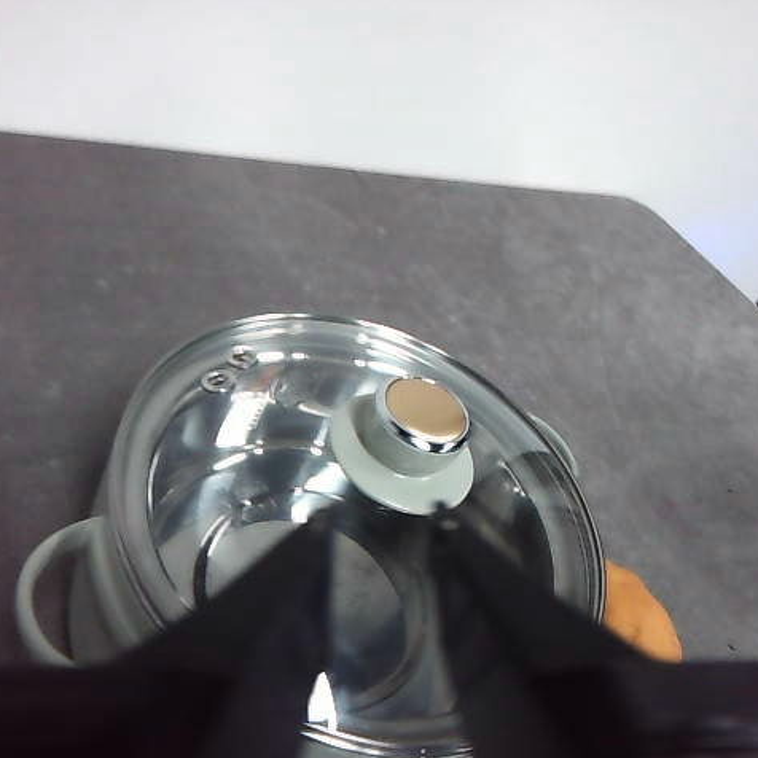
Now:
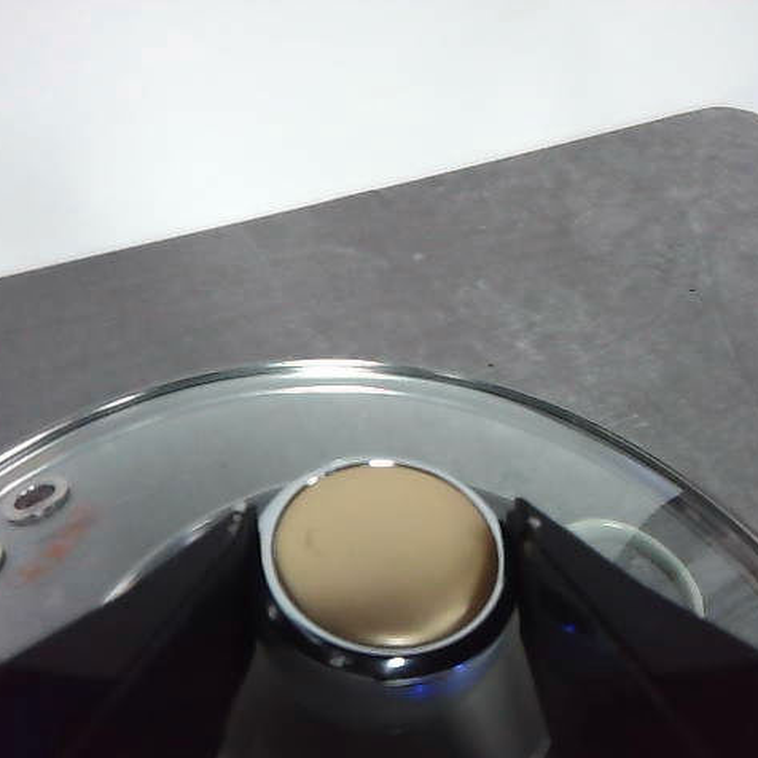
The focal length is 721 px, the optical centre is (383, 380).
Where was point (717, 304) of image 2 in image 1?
[600, 334]
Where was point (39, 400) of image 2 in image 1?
[43, 240]
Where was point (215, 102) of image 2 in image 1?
[252, 47]
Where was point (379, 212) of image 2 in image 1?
[354, 187]
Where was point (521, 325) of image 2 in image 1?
[455, 305]
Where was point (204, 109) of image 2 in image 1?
[241, 49]
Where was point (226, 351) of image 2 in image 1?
[214, 251]
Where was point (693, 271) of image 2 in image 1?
[587, 307]
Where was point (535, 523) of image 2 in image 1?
on the gripper
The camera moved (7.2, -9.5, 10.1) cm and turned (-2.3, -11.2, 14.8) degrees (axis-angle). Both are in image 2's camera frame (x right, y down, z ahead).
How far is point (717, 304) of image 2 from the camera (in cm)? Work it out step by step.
Same point in image 1: (600, 334)
Lens distortion: small
With the camera's turn undone = (600, 334) rotated by (2.3, 11.2, -14.8) degrees = (740, 222)
Shift in y = 222 - 304 = -82 px
Pixels from centre = 222 - 380 = -158 px
Depth = (focal length * move down - pixels from centre * move ahead) / shift = (721 * (-9.5) - (-158) * 10.1) / (-82) = (-6849.5 - (-1595.8)) / (-82) = -5253.7 / (-82) = 64.1 cm
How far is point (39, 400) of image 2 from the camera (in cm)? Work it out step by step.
Same point in image 1: (43, 240)
Lens distortion: small
With the camera's turn undone = (43, 240) rotated by (2.3, 11.2, -14.8) degrees = (174, 290)
Shift in x = 174 - 39 = 135 px
Pixels from centre = 174 - 383 = -209 px
Depth = (focal length * move right - pixels from centre * move ahead) / shift = (721 * 7.2 - (-209) * 10.1) / 135 = (5191.2 - (-2110.9)) / 135 = 7302.1 / 135 = 54.1 cm
